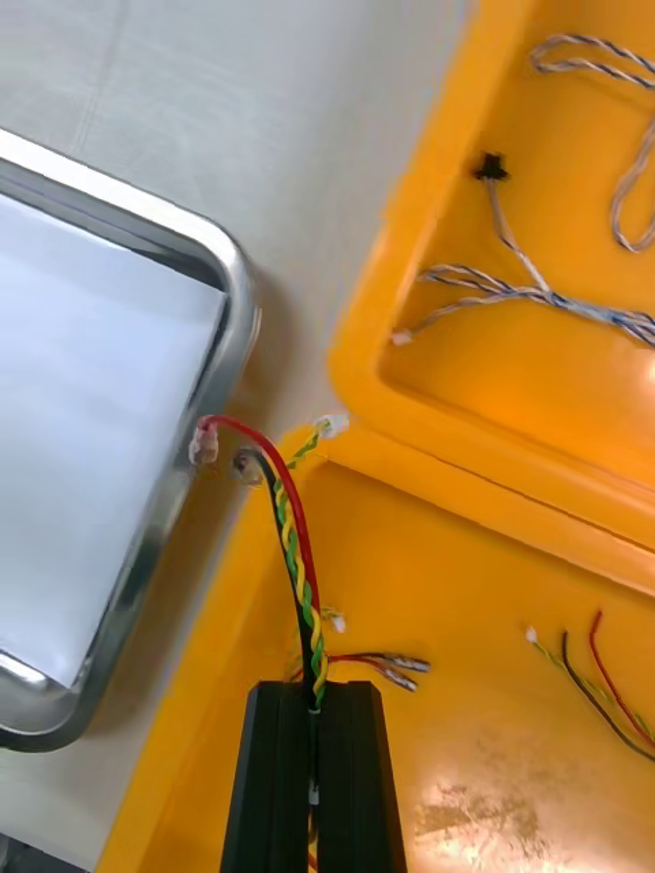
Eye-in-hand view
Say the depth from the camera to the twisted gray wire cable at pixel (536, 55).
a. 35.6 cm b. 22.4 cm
b
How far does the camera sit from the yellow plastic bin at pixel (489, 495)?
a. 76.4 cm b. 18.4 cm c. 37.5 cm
b
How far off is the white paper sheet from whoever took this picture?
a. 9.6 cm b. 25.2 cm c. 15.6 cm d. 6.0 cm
b
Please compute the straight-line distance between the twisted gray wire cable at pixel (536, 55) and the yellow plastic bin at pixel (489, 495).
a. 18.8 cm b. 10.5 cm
a
